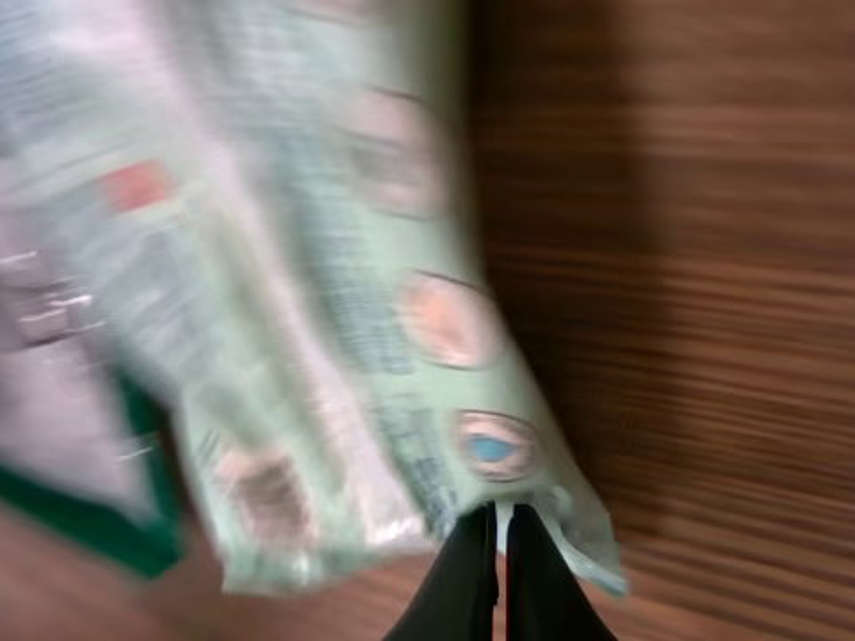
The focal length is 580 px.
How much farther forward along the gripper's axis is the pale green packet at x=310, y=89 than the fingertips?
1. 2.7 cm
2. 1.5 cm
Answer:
2
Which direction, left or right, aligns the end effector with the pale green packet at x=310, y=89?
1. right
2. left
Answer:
2
